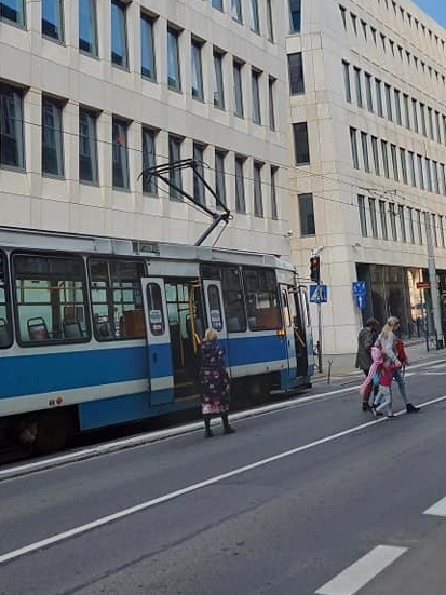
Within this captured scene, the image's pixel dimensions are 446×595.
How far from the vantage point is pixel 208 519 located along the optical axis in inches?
304

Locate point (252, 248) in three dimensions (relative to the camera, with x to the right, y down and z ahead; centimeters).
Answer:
(108, -180, 3229)

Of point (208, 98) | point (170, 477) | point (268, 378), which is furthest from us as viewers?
point (208, 98)

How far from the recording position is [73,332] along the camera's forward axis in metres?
13.8

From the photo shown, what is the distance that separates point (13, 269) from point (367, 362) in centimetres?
1042

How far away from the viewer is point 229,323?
18220 mm

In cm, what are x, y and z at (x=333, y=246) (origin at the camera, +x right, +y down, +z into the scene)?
(532, -245, 4208)

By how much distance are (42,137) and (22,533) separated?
16662 mm

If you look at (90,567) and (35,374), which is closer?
(90,567)

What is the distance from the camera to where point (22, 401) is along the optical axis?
41.7 feet

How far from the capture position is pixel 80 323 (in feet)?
46.0

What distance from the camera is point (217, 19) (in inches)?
1234

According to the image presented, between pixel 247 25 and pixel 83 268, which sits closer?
pixel 83 268

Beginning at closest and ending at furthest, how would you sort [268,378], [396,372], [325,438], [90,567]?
1. [90,567]
2. [325,438]
3. [396,372]
4. [268,378]

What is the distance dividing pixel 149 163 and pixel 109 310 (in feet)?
44.2

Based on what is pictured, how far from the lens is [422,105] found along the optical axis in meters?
56.0

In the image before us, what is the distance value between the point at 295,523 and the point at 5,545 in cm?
235

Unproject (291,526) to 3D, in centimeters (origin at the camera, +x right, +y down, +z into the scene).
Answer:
(56, 186, 730)

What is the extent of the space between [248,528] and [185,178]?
891 inches

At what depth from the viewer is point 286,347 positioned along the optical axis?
20622 millimetres

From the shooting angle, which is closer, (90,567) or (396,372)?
(90,567)

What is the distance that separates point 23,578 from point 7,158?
17058 mm

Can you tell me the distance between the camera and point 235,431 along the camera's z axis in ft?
47.0
